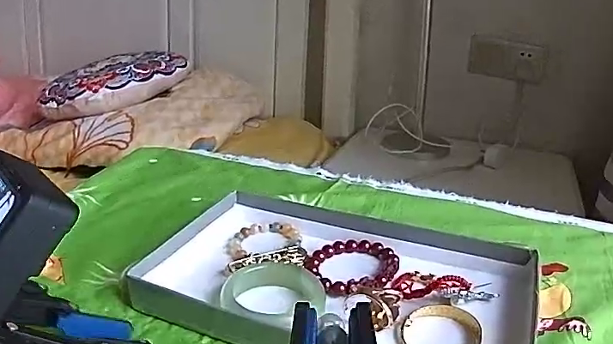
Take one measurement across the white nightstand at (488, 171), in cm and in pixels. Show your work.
Actual size ≈ 51.1 cm
Endpoints: (340, 147), (577, 186)
Size in the image = √((577 - 340)² + (186 - 147)²) = 240 px
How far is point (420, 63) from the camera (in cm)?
112.6
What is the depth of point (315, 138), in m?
1.19
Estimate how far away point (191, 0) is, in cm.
127.9
